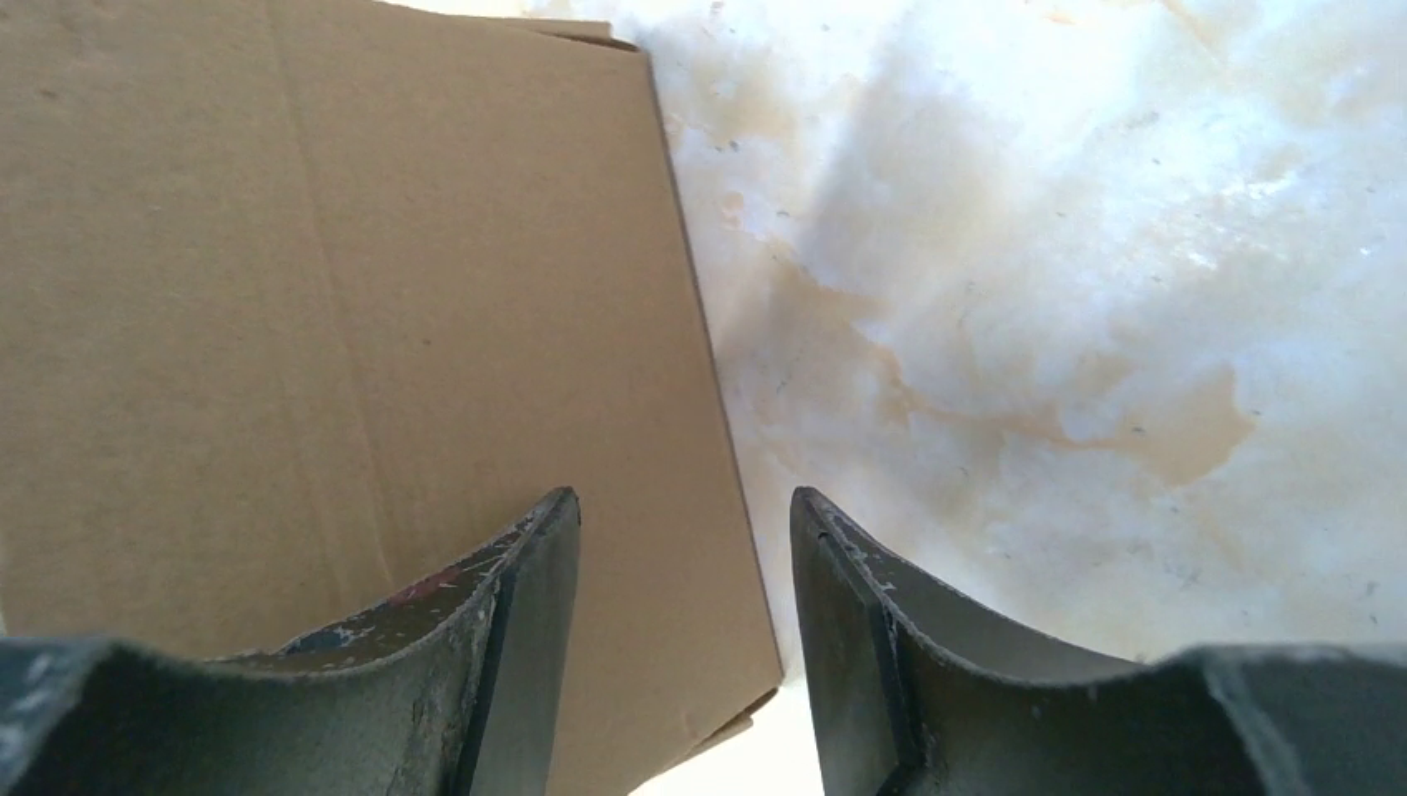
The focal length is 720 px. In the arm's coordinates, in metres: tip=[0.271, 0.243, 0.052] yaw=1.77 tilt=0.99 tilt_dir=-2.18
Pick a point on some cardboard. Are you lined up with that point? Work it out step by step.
Cardboard: pixel (354, 335)
Where the gripper would land, going straight down: (803, 462)
Error right in the picture: about -0.030 m
Error up in the picture: about 0.036 m
Picture right, in the arm's axes = (cos(yaw), sin(yaw)) = (cos(1.77), sin(1.77)) = (-0.198, 0.980)
Picture up, in the arm's axes = (-sin(yaw), cos(yaw)) = (-0.980, -0.198)
Move = error right * picture right + error up * picture up = -0.030 * (-0.198, 0.980) + 0.036 * (-0.980, -0.198) = (-0.029, -0.037) m
Target = tip + move = (0.271, 0.243) + (-0.029, -0.037) = (0.242, 0.206) m
Length of the move = sqrt((-0.029)^2 + (-0.037)^2) = 0.047 m
Lined up (within 0.02 m)? 0.047 >= 0.02, so no
